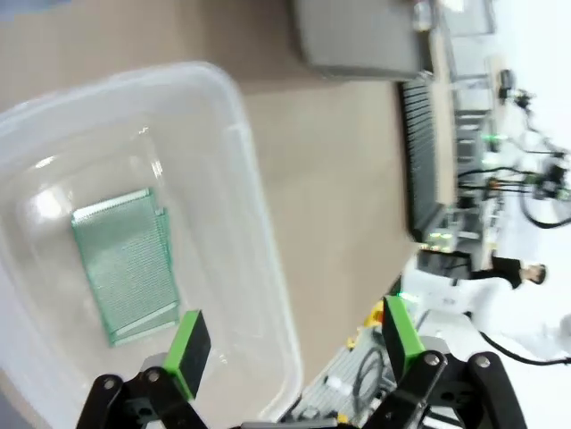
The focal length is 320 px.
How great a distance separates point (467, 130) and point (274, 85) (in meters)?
2.343

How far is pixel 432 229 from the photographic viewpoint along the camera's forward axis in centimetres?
74.4

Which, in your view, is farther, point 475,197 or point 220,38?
point 475,197

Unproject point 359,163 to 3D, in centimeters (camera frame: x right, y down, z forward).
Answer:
(12.6, -9.5, 53.6)

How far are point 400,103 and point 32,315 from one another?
703mm

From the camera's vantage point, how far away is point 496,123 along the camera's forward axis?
198.2cm

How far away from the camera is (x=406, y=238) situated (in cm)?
74.0

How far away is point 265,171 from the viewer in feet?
1.253

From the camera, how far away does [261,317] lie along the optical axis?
308mm

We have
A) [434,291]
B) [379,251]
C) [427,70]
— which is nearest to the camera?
[427,70]

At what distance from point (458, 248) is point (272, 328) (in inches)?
116.74

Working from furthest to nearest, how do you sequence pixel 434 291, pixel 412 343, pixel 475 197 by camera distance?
1. pixel 475 197
2. pixel 434 291
3. pixel 412 343

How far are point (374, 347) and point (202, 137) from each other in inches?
38.20

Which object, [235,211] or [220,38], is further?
[220,38]

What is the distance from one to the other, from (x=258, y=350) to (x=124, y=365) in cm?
14.7

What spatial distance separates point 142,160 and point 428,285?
3.180 ft

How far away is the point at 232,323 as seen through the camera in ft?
1.155

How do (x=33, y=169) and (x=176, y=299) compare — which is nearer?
(x=33, y=169)

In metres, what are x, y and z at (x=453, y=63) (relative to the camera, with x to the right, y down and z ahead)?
(2.121, -1.951, 3.360)

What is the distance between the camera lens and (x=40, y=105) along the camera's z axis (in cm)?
13.4

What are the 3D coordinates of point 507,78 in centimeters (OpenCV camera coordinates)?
(185.8, -117.8, 207.0)

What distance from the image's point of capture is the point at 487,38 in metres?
2.902

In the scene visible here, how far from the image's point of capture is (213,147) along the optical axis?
0.808 feet
